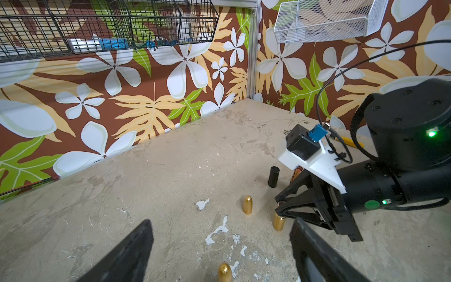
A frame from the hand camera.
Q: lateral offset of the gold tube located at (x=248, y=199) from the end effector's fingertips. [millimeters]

Right 48 mm

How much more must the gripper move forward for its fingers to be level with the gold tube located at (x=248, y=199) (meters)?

0.166 m

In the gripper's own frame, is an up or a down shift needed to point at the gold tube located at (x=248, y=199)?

Down

